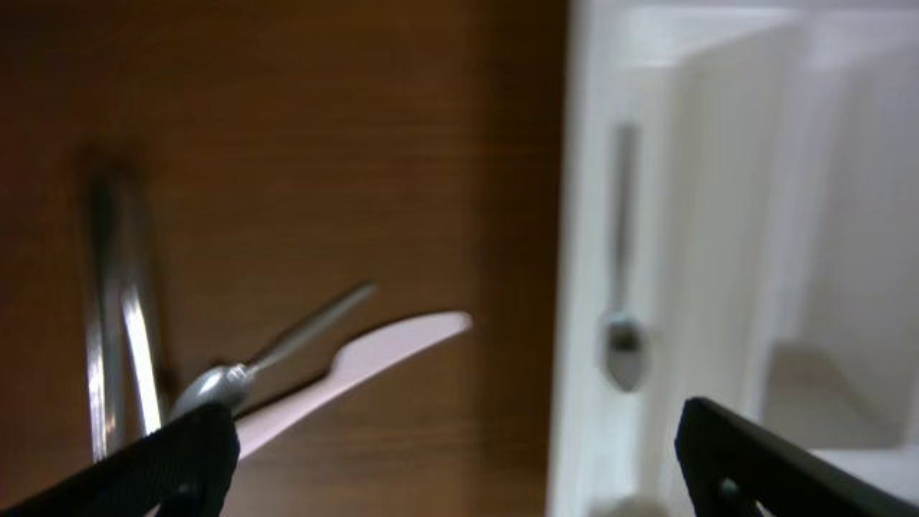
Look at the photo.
Give the along-axis distance from the fingertip plane to the small spoon at (221, 387). (in millimetres) Tell me briefly.
137 mm along the approach axis.

The small spoon at (221, 387) on the left side of the tool? (Y/N)
Y

Would the gripper still be short of the white plastic knife after advancing 70 mm in the direction it points? (Y/N)
Y

The white plastic knife on the left side of the tool? (Y/N)
Y

